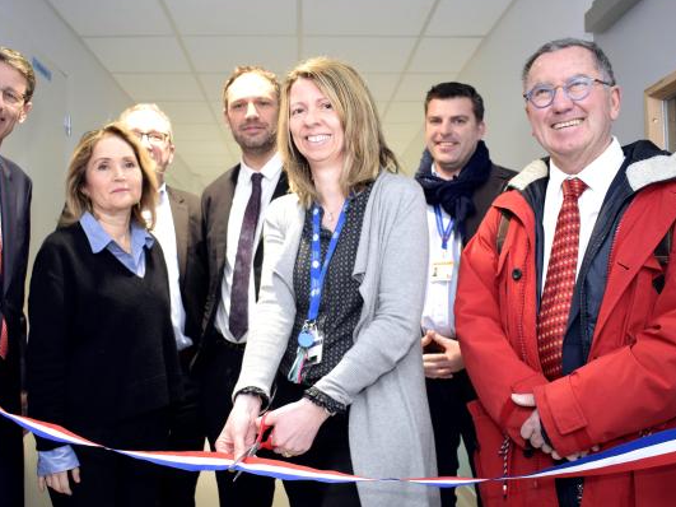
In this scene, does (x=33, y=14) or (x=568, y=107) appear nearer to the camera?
(x=568, y=107)

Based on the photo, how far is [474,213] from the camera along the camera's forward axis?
2322mm

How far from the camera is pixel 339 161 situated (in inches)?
62.7

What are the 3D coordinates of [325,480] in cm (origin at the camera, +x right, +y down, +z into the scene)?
(-3, 48, 132)

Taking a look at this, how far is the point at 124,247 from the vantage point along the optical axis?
2043 millimetres

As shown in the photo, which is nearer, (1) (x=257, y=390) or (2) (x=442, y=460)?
(1) (x=257, y=390)

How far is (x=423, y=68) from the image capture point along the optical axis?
17.3ft

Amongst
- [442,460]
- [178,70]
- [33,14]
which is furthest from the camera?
[178,70]

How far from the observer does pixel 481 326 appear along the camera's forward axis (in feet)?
5.27

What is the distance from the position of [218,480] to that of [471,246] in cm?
125

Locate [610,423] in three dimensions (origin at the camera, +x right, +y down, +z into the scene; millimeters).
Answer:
(555, 348, 1318)

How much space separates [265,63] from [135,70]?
1.10 m

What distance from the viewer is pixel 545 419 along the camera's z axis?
1353mm

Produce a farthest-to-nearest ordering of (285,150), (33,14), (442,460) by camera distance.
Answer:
(33,14)
(442,460)
(285,150)

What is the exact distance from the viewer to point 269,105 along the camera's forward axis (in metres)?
2.50

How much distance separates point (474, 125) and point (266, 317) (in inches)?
58.9

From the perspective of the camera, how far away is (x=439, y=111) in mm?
2647

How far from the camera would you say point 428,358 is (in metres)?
2.07

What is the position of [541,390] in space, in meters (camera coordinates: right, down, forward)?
(0.43, 0.29, 1.37)

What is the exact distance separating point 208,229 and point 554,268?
135 centimetres

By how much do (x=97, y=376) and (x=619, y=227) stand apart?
4.82ft

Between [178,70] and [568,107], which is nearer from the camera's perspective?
[568,107]

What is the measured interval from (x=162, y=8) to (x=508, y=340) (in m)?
3.48
